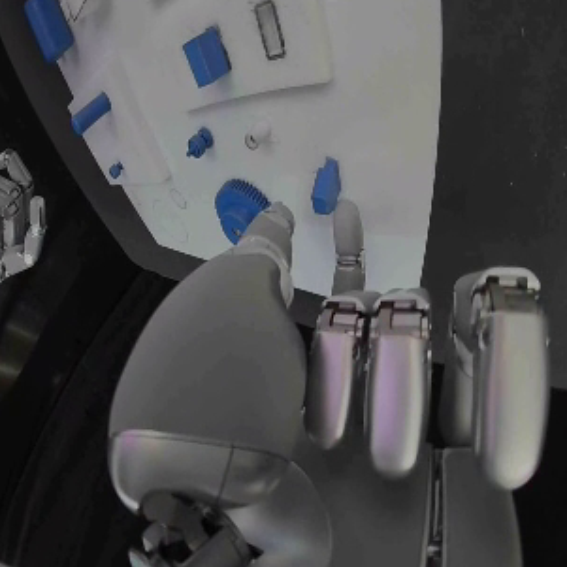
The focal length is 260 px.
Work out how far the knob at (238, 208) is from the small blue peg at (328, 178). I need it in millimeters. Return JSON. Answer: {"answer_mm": 84}
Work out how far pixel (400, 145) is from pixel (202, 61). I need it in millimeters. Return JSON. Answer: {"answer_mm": 108}
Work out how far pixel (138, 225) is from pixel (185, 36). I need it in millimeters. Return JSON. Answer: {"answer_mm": 334}
